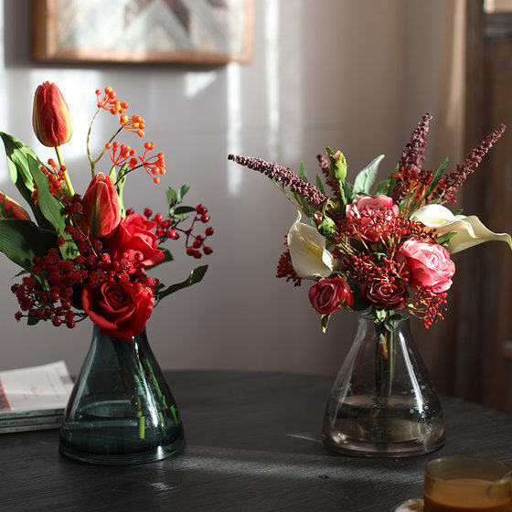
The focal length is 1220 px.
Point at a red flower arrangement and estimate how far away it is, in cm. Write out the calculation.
Location: (377, 231)
Edge pixels: (286, 242), (506, 234)
Apparent span = √((506 - 286)² + (242 - 234)²) = 220 px
Real span ≈ 25.7 cm
Distance from the camera = focal length × real span / apparent span = 1220 × 25.7 / 220 = 142.5 cm
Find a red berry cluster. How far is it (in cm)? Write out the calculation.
Location: (71, 275)
Edge pixels: (16, 317), (102, 250)
Apparent span = √((102 - 16)² + (317 - 250)²) = 109 px
Real span ≈ 12.5 cm
Distance from the camera = focal length × real span / apparent span = 1220 × 12.5 / 109 = 139.9 cm
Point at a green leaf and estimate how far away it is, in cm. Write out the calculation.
Location: (51, 208)
Edge pixels: (28, 154), (72, 258)
Apparent span = √((72 - 28)² + (258 - 154)²) = 113 px
Real span ≈ 13.0 cm
Distance from the camera = focal length × real span / apparent span = 1220 × 13.0 / 113 = 140.4 cm
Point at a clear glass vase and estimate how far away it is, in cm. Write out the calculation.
Location: (382, 396)
Edge pixels: (382, 456), (389, 312)
Apparent span = √((389 - 382)² + (456 - 312)²) = 144 px
Real span ≈ 17.4 cm
Distance from the camera = focal length × real span / apparent span = 1220 × 17.4 / 144 = 147.4 cm
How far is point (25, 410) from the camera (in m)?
1.58
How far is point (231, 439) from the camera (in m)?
1.55
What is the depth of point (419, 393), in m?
1.47
